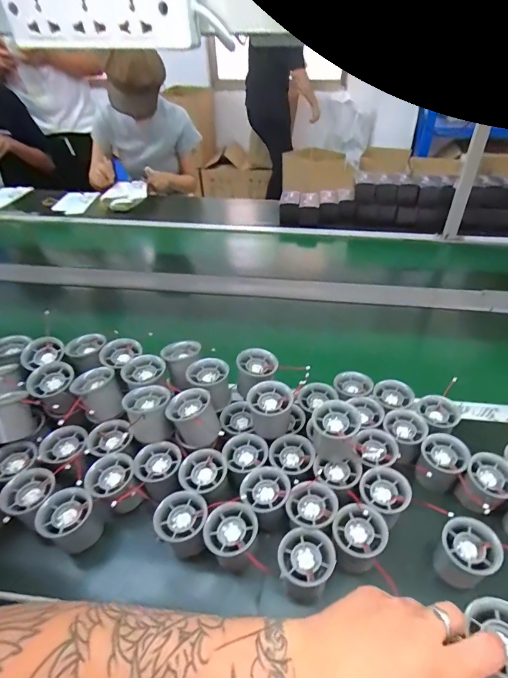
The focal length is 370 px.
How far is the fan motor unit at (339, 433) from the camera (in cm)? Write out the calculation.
Edge pixels: (335, 399), (335, 460)
Physical size ≈ 7.6 cm
Size in pixels = 460 - 399 = 61 px
Distance from the camera = focal length × physical size / size in pixels = 370 × 7.6 / 61 = 46.1 cm
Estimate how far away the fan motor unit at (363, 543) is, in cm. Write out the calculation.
Edge pixels: (360, 503), (360, 574)
Physical size ≈ 7.8 cm
Size in pixels = 574 - 503 = 71 px
Distance from the camera = focal length × physical size / size in pixels = 370 × 7.8 / 71 = 40.6 cm
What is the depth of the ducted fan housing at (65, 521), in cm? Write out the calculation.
Edge pixels: (47, 498), (94, 545)
Physical size ≈ 7.7 cm
Size in pixels = √((94 - 47)² + (545 - 498)²) = 66 px
Distance from the camera = focal length × physical size / size in pixels = 370 × 7.7 / 66 = 43.2 cm
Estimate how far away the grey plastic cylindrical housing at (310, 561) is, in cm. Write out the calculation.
Edge pixels: (306, 528), (306, 605)
Physical size ≈ 8.2 cm
Size in pixels = 605 - 528 = 77 px
Distance from the camera = focal length × physical size / size in pixels = 370 × 8.2 / 77 = 39.4 cm
